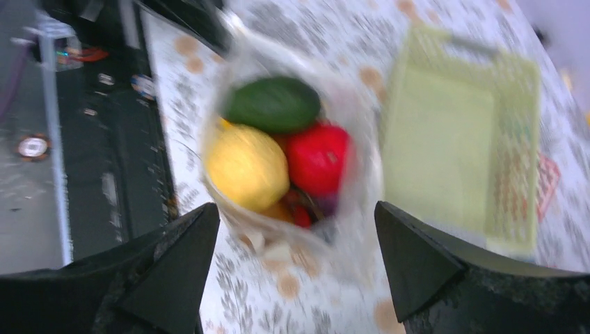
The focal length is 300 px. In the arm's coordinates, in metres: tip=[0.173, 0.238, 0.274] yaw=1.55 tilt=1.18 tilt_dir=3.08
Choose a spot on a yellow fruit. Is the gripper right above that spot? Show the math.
Yellow fruit: at (244, 159)
Spot straight below the gripper: (283, 231)
Gap right in the picture ≈ -0.034 m
Gap up in the picture ≈ 0.053 m
Picture right, in the arm's axes = (cos(yaw), sin(yaw)) = (cos(1.55), sin(1.55)) = (0.021, 1.000)
Picture up, in the arm's axes = (-sin(yaw), cos(yaw)) = (-1.000, 0.021)
Move = gap right × picture right + gap up × picture up = -0.034 × (0.021, 1.000) + 0.053 × (-1.000, 0.021) = (-0.054, -0.033) m
Target = tip + move = (0.173, 0.238) + (-0.054, -0.033) = (0.119, 0.205) m
Length of the move = √((-0.054)² + (-0.033)²) = 0.063 m
Lined up (within 0.02 m)? 0.063 ≥ 0.02, so no
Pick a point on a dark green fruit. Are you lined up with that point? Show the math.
Dark green fruit: at (273, 104)
Spot straight below the gripper: (283, 231)
Gap right in the picture ≈ -0.011 m
Gap up in the picture ≈ 0.106 m
Picture right, in the arm's axes = (cos(yaw), sin(yaw)) = (cos(1.55), sin(1.55)) = (0.021, 1.000)
Picture up, in the arm's axes = (-sin(yaw), cos(yaw)) = (-1.000, 0.021)
Move = gap right × picture right + gap up × picture up = -0.011 × (0.021, 1.000) + 0.106 × (-1.000, 0.021) = (-0.106, -0.009) m
Target = tip + move = (0.173, 0.238) + (-0.106, -0.009) = (0.067, 0.229) m
Length of the move = √((-0.106)² + (-0.009)²) = 0.106 m
Lined up (within 0.02 m)? 0.106 ≥ 0.02, so no
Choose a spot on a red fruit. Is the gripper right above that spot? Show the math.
Red fruit: at (318, 147)
Spot straight below the gripper: (283, 231)
Gap right in the picture ≈ 0.029 m
Gap up in the picture ≈ 0.073 m
Picture right, in the arm's axes = (cos(yaw), sin(yaw)) = (cos(1.55), sin(1.55)) = (0.021, 1.000)
Picture up, in the arm's axes = (-sin(yaw), cos(yaw)) = (-1.000, 0.021)
Move = gap right × picture right + gap up × picture up = 0.029 × (0.021, 1.000) + 0.073 × (-1.000, 0.021) = (-0.072, 0.031) m
Target = tip + move = (0.173, 0.238) + (-0.072, 0.031) = (0.101, 0.269) m
Length of the move = √((-0.072)² + 0.031²) = 0.078 m
Lined up (within 0.02 m)? 0.078 ≥ 0.02, so no
